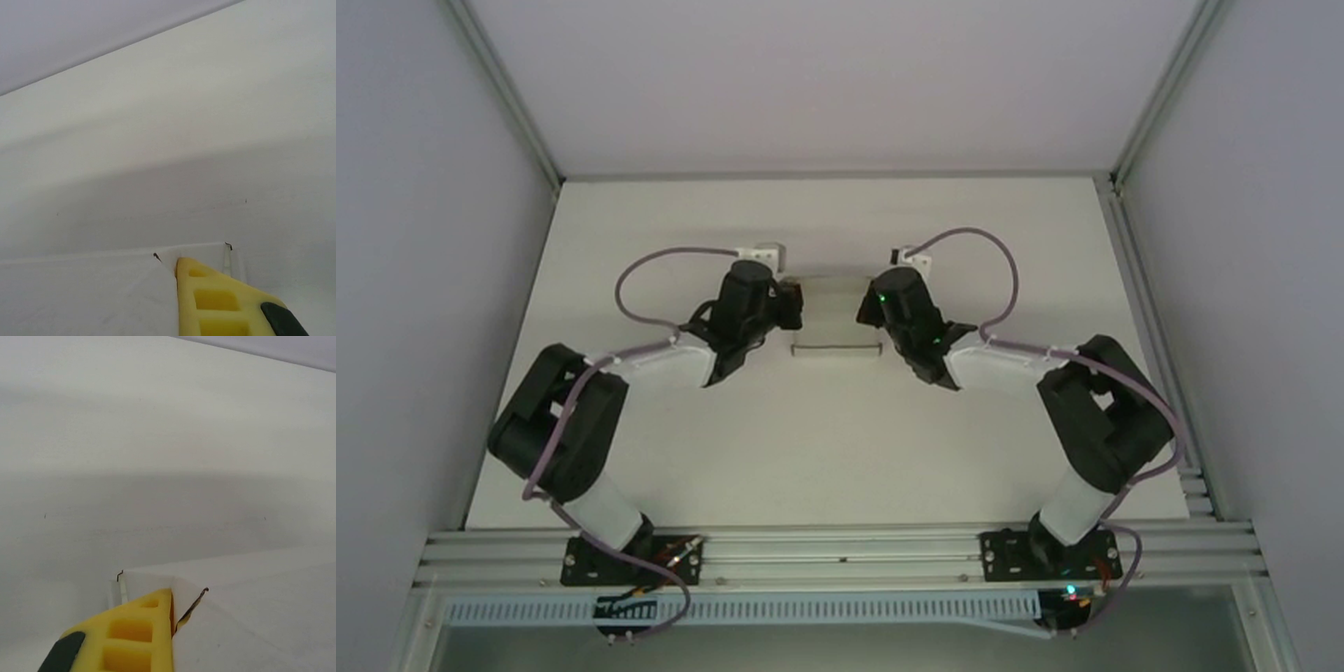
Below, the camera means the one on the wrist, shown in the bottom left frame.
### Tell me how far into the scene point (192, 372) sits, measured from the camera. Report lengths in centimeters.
Looks like 34.1 cm.

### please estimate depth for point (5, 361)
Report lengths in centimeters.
That's 25.6 cm.

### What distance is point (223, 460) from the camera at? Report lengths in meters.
0.285 m.

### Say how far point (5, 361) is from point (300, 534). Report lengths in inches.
That's roughly 12.9 in.

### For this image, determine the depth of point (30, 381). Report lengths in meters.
Looks like 0.254 m.

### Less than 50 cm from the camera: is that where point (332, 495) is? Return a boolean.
True

